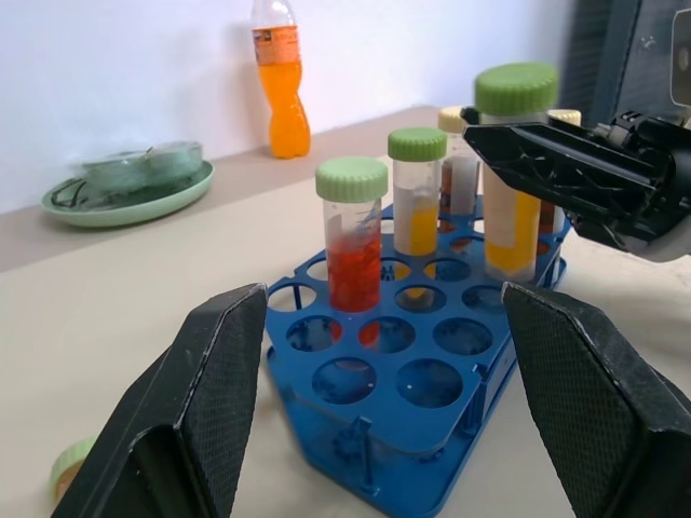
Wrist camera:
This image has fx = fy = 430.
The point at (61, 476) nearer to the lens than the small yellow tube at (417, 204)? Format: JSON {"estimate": true}
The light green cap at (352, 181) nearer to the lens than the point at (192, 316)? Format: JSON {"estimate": false}
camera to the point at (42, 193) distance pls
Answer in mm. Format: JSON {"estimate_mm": 542}
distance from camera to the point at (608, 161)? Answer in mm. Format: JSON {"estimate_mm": 172}
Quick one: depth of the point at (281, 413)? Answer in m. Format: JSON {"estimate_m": 0.222}
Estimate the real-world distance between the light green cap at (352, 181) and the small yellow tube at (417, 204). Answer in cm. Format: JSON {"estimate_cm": 7.4}
